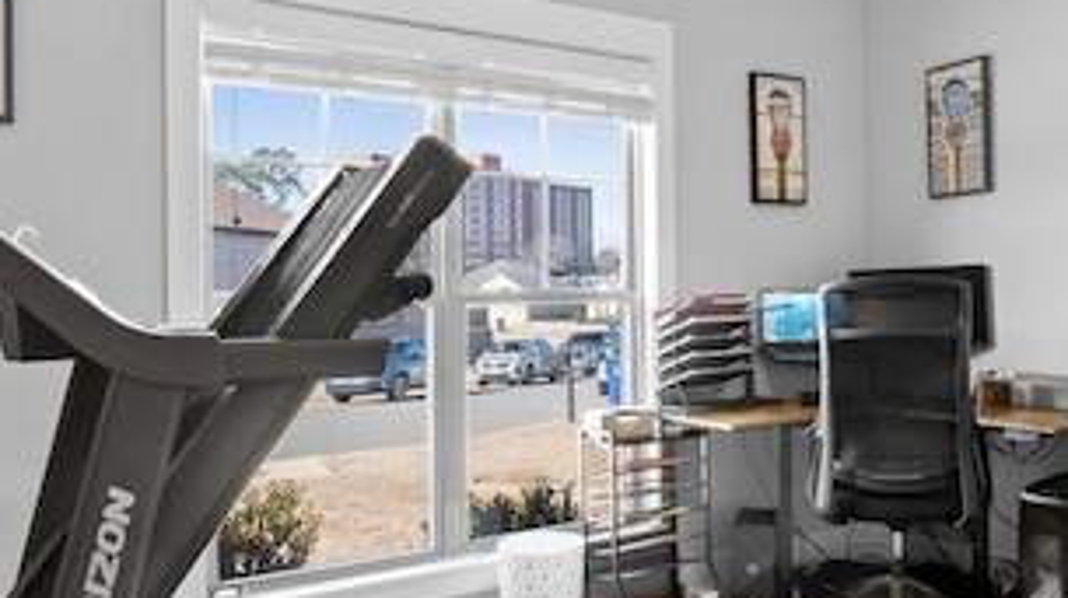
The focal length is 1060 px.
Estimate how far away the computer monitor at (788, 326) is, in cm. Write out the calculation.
Edges: (789, 288), (789, 364)
True size ≈ 30.1 cm
Size in pixels = 364 − 288 = 76 px
Depth = focal length × true size / size in pixels = 1060 × 30.1 / 76 = 419.8 cm
